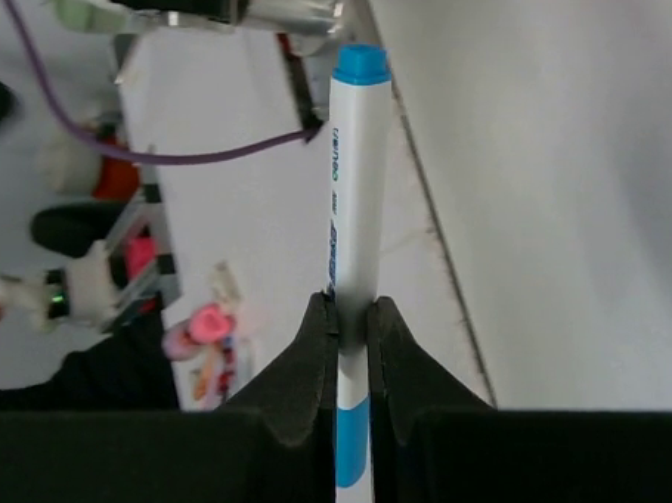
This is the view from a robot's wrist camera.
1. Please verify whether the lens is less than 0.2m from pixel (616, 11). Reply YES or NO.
NO
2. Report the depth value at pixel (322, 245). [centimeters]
~52.2cm
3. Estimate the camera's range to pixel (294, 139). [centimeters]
~50.5cm
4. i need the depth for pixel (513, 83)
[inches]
~13.2in
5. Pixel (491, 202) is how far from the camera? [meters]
~0.361m
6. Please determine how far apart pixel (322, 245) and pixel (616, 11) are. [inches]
~12.2in
